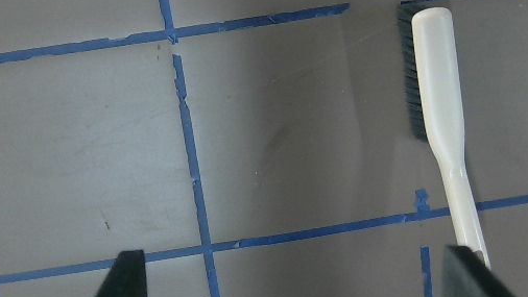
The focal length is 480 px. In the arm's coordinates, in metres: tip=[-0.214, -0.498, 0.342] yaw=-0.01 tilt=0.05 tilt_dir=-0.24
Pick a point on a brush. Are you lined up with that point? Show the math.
Brush: pixel (425, 28)
Where the gripper would land: (251, 101)
Error right in the image ≈ 0.163 m
Error up in the image ≈ 0.073 m
Image right, in the arm's axes = (cos(yaw), sin(yaw)) = (cos(-0.01), sin(-0.01)) = (1.000, -0.010)
Image up, in the arm's axes = (-sin(yaw), cos(yaw)) = (0.010, 1.000)
Move = error right · image right + error up · image up = 0.163 · (1.000, -0.010) + 0.073 · (0.010, 1.000) = (0.164, 0.071) m
New position = tip + move = (-0.214, -0.498) + (0.164, 0.071) = (-0.050, -0.427) m
Distance to move = √(0.164² + 0.071²) = 0.179 m
Lined up (within 0.02 m)? 0.179 ≥ 0.02, so no
